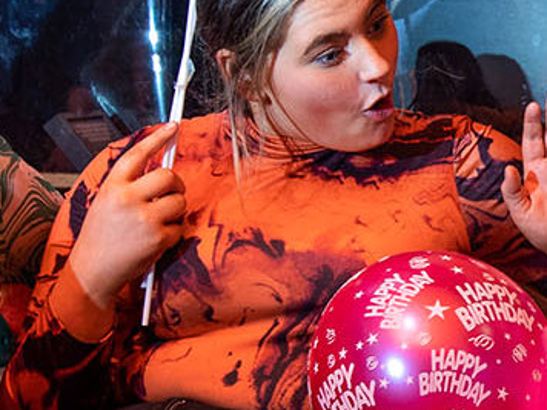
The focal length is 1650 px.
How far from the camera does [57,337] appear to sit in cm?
190

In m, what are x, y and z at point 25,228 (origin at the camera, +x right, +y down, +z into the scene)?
(-0.28, 0.03, 2.15)

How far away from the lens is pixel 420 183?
6.14 feet

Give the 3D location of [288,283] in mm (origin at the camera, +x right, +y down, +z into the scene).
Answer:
(19, 85, 1847)

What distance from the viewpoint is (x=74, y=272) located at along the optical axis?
1.87 m

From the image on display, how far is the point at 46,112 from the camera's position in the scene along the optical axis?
3.78m

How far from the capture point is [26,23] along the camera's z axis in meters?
3.77

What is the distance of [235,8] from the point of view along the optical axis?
1882mm

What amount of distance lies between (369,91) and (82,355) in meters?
0.42

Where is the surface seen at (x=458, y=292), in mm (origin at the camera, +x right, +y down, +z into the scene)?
(158, 75, 1447)

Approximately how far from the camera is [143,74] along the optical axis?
375cm

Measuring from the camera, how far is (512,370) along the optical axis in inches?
55.6

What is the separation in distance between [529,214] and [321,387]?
371mm

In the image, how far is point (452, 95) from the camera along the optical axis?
3591 mm
